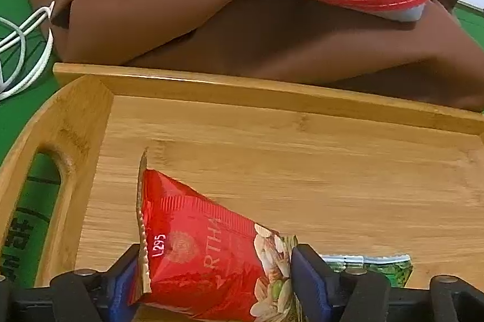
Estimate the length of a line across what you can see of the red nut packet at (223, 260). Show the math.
Actual size: about 4.0 cm
Edges: (200, 319), (241, 215)
Size in pixels = sqrt((241 - 200)^2 + (319 - 215)^2) = 112 px
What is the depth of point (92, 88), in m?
0.248
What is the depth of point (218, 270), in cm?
13.2
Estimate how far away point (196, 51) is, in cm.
26.5
